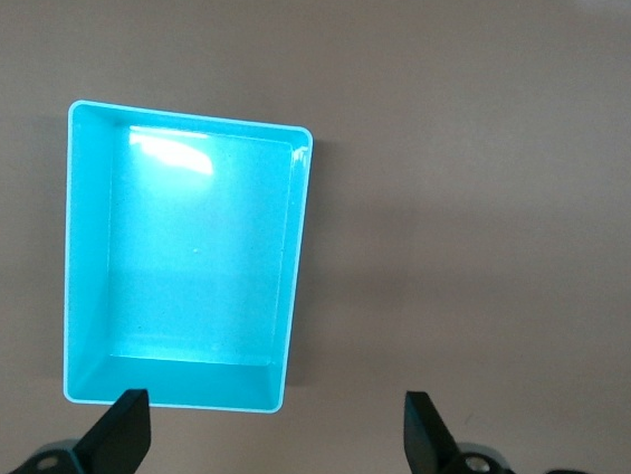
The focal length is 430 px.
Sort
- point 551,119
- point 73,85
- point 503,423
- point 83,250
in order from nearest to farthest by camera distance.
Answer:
point 83,250 → point 73,85 → point 551,119 → point 503,423

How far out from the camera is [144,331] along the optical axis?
1.835 ft

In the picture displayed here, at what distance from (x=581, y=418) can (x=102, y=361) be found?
711 mm

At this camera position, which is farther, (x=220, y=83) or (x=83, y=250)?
(x=220, y=83)

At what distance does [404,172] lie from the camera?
1.879 feet

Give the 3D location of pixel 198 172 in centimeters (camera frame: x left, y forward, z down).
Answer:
(14.6, 53.8, -8.0)

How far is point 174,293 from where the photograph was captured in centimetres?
55.7

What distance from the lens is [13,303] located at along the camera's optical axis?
1.748ft

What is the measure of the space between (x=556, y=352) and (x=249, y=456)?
1.569 ft

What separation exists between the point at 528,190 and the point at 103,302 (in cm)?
58.0

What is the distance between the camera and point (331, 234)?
0.572 meters

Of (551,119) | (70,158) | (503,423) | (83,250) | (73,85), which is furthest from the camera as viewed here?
(503,423)

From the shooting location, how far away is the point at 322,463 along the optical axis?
624mm

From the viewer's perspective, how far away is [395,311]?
0.601 meters

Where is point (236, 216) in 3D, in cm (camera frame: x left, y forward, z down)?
(10.1, 55.2, -2.6)

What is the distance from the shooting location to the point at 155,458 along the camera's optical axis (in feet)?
1.933

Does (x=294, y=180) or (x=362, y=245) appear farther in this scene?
(x=362, y=245)

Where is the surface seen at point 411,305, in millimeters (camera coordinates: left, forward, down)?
(-133, 603, 96)

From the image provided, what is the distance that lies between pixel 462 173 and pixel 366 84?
173 mm

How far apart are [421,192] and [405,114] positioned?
0.337ft

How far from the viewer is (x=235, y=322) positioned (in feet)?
1.881

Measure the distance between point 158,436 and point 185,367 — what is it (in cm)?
11.9

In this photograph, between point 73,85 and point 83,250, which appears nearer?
point 83,250
